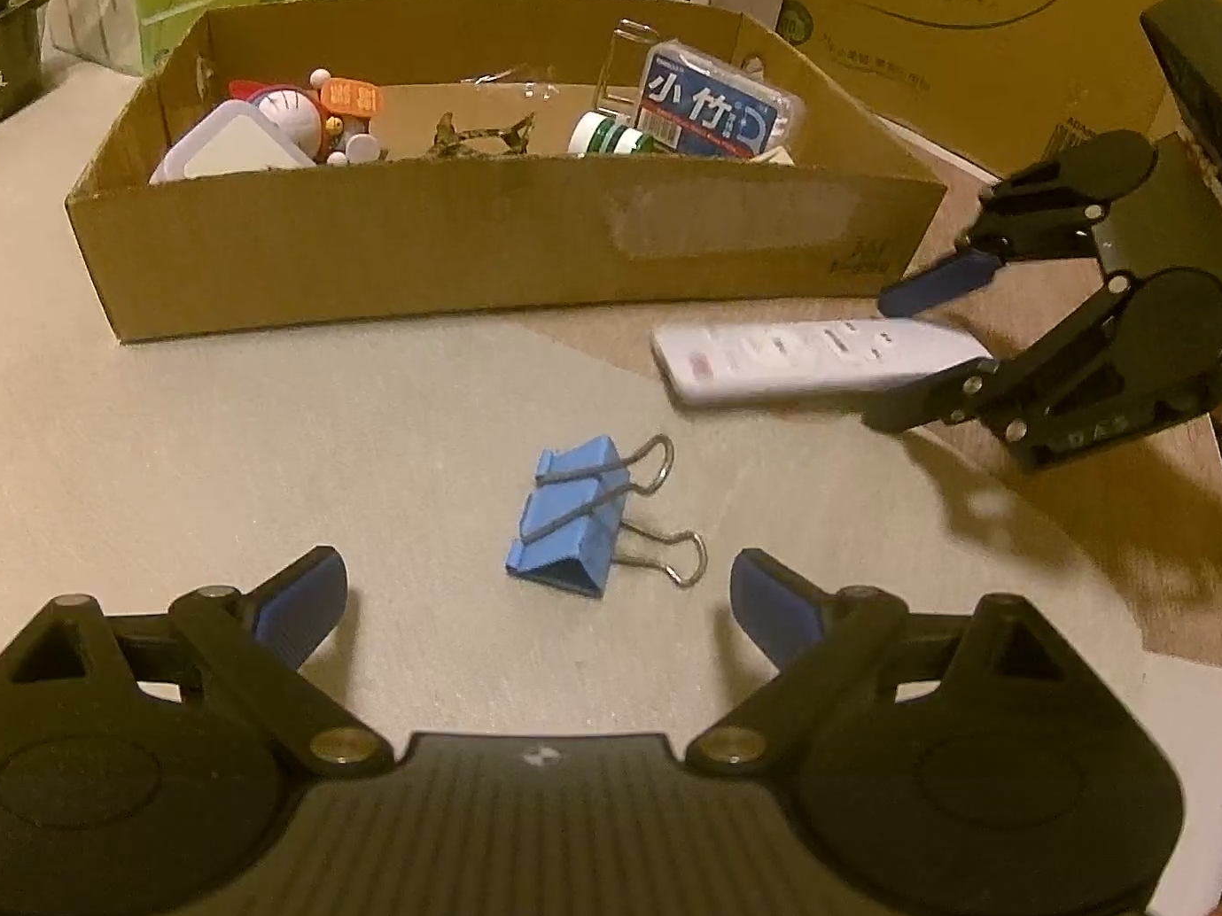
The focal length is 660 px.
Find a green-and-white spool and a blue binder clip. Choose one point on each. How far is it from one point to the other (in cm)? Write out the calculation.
Green-and-white spool: at (599, 131), depth ≈ 28.8 cm
Blue binder clip: at (569, 523), depth ≈ 17.2 cm
Offset across the image ≈ 15.7 cm
Depth offset = 28.8 - 17.2 = 11.6 cm
Distance = √(offset across the image² + depth offset²) = √(15.7² + 11.6²) = 19.5 cm
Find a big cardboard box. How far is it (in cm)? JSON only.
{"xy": [412, 231], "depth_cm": 20.5}
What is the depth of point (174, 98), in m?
0.26
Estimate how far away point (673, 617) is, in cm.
17.2
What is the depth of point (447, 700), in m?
0.15
